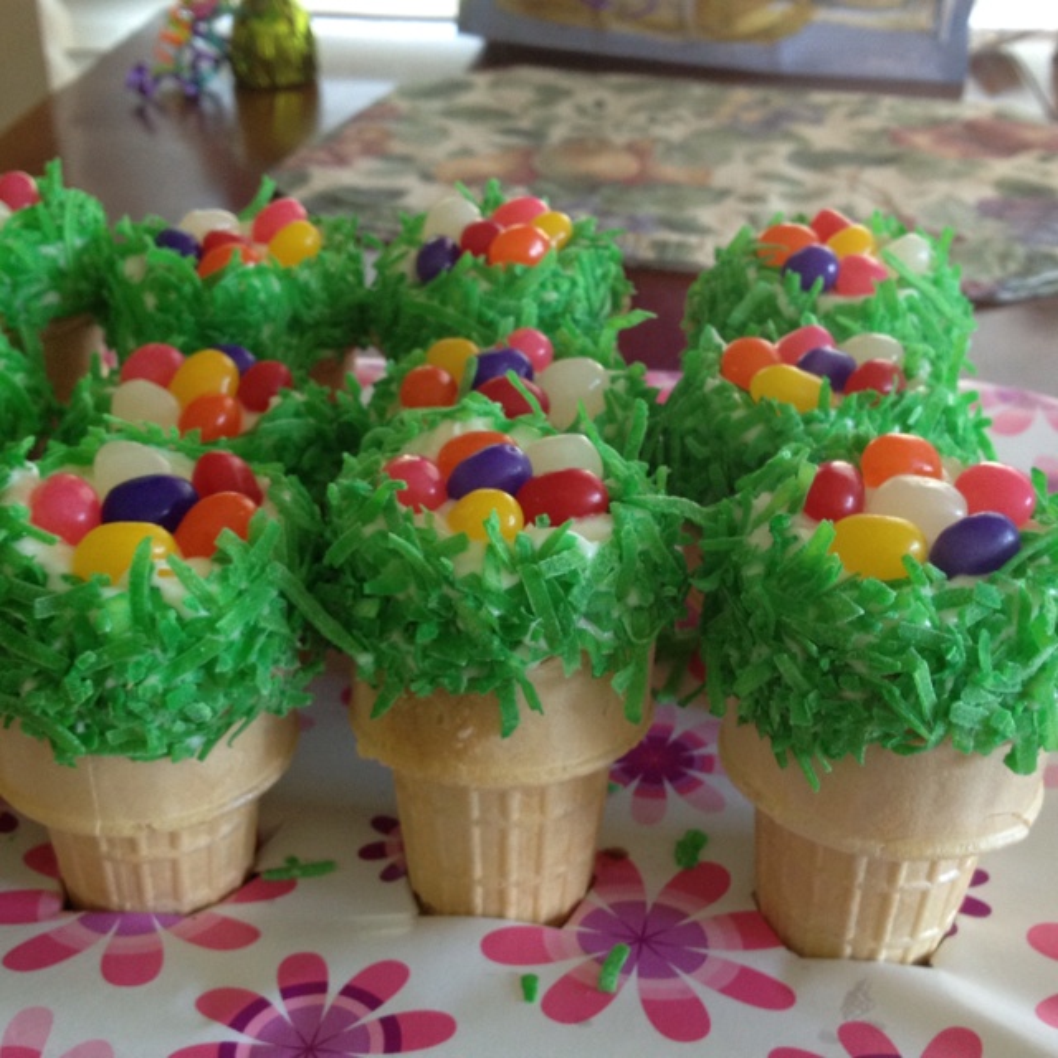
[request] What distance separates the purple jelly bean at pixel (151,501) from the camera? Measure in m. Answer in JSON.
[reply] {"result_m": 0.376}
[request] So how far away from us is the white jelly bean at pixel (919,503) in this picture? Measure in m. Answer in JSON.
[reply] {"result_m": 0.367}
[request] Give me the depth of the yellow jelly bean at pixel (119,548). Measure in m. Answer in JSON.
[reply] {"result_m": 0.363}
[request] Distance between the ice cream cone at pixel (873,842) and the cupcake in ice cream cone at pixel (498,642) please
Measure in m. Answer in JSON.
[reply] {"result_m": 0.076}
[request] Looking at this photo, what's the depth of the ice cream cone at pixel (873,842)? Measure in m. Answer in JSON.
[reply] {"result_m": 0.373}
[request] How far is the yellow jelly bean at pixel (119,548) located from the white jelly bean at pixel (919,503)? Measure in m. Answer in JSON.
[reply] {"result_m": 0.139}
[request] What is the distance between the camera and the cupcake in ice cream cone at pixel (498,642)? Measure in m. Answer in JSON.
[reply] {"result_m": 0.362}
